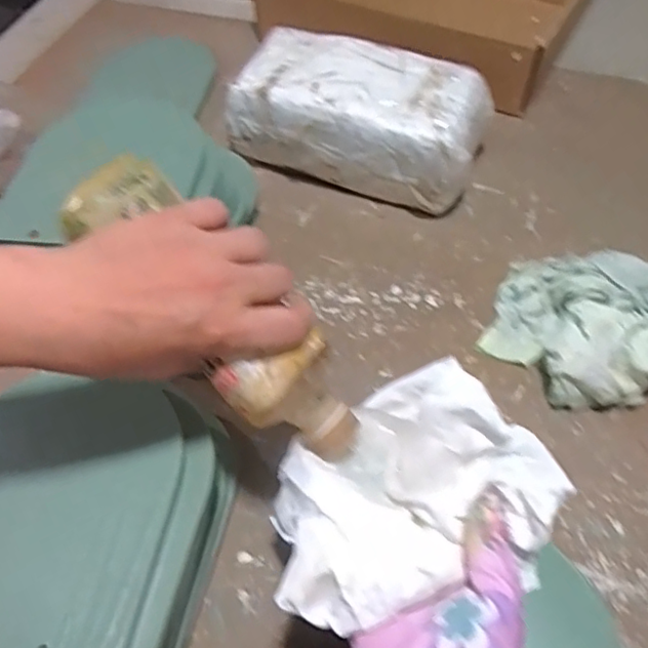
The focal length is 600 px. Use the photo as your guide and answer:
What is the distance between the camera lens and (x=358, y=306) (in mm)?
544

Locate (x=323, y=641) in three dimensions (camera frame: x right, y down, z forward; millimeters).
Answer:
(0, 205, 385)

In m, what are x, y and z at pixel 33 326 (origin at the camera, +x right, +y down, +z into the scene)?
(-0.123, 0.001, 0.253)

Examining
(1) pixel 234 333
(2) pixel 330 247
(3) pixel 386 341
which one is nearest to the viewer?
(1) pixel 234 333

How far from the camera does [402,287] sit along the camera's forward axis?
1.809 feet

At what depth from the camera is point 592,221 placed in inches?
23.42

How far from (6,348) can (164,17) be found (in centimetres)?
76.1

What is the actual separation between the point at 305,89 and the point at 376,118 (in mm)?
80

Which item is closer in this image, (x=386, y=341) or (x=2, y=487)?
(x=2, y=487)

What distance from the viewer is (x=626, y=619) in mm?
386

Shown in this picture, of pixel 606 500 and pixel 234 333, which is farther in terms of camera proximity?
pixel 606 500

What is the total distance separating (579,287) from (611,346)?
0.058 m

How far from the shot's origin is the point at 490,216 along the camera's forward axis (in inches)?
23.38

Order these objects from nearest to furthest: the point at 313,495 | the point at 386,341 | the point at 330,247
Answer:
the point at 313,495, the point at 386,341, the point at 330,247

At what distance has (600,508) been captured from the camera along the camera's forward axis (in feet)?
1.402

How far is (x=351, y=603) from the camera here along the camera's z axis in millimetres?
288

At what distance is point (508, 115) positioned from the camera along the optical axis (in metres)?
0.673

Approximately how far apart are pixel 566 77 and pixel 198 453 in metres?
0.609

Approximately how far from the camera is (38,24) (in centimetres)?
91.5

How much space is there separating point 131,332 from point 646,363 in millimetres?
367

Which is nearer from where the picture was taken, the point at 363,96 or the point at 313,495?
the point at 313,495

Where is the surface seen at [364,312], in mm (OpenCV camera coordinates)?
(37, -11, 540)

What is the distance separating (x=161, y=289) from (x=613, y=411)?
14.50 inches
